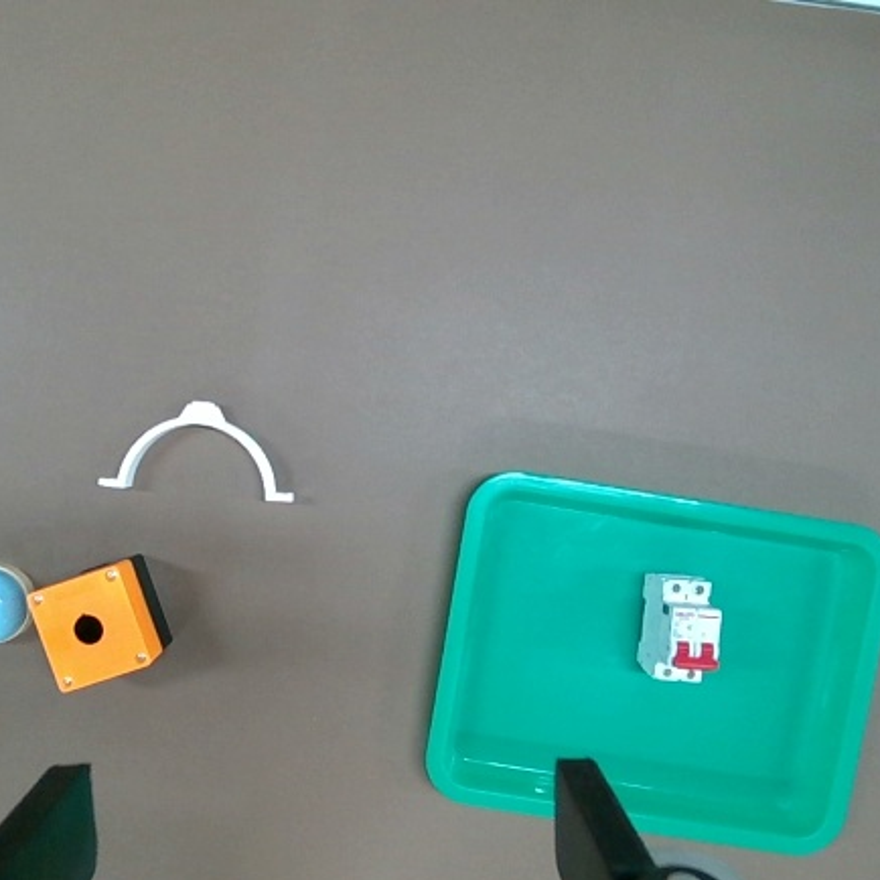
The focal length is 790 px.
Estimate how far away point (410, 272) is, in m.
0.61
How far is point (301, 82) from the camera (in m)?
0.60
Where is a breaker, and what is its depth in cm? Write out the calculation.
Location: (680, 647)
Endpoints: (643, 625), (718, 631)
Size in the image = √((718 - 643)² + (631 - 625)²) = 75 px
Actual size ≈ 5.8 cm
Depth = focal length · actual size / size in the image = 790 · 5.8 / 75 = 61.1 cm
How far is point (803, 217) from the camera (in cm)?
60.2
